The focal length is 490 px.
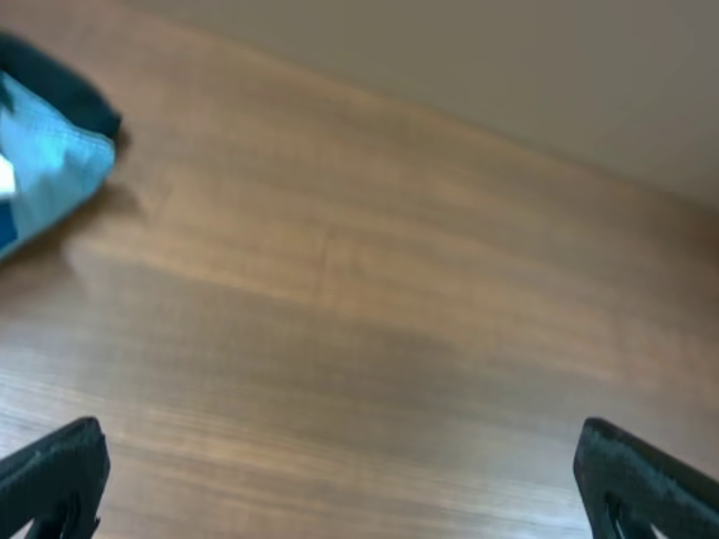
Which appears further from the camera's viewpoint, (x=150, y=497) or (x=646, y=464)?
(x=150, y=497)

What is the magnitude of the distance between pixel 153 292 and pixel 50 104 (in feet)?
0.674

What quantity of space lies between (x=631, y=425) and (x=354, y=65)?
21.71 inches

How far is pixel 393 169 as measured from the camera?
0.608m

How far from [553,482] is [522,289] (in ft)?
0.697

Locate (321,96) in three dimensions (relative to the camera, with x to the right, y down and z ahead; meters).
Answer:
(-0.051, -0.229, 0.641)

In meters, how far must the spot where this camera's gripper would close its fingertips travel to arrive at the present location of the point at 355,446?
0.318

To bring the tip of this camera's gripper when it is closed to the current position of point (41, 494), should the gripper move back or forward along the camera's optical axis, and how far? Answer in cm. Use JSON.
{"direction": "back", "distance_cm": 2.2}

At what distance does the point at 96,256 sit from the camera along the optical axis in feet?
1.331

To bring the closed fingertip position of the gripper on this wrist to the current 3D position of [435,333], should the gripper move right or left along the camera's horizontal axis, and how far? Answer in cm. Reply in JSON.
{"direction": "right", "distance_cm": 7.9}

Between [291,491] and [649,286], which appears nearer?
[291,491]

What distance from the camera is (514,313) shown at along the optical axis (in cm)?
54.2

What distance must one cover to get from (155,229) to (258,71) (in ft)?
0.962

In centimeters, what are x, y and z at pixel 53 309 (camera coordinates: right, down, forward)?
(-23.8, 3.1, 36.8)

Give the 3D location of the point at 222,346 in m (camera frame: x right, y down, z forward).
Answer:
(-0.114, 0.064, 0.401)

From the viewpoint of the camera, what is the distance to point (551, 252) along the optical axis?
0.628m

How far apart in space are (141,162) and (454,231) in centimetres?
35.3

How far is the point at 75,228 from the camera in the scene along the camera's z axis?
1.354ft

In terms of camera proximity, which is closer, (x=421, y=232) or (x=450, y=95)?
(x=421, y=232)

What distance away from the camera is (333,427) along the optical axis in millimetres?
396

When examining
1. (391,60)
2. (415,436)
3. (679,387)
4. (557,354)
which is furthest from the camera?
(391,60)

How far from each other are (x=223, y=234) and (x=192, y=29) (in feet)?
1.104

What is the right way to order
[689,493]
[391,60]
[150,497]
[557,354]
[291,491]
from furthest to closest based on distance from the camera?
[391,60] > [557,354] > [291,491] > [150,497] > [689,493]

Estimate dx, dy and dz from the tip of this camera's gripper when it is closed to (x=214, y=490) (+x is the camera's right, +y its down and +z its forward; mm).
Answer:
(-99, 123, 244)

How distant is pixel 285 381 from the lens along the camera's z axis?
0.403 m

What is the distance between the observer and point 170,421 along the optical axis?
35.4cm

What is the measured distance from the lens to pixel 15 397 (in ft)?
1.069
